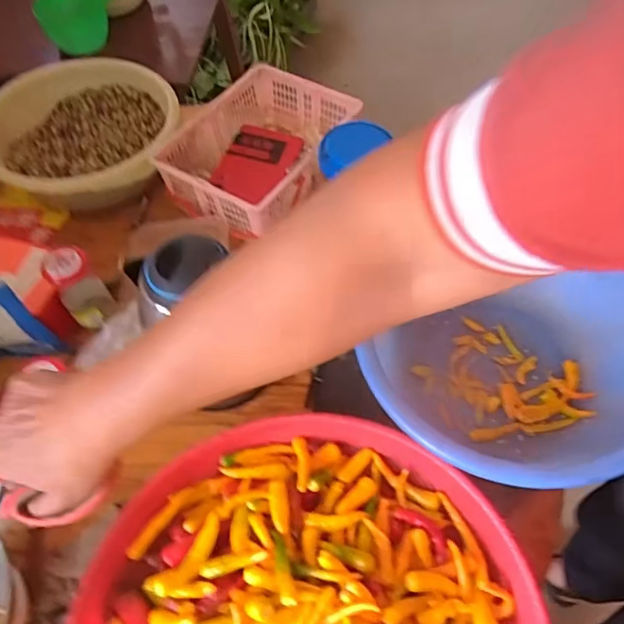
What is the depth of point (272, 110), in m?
0.781
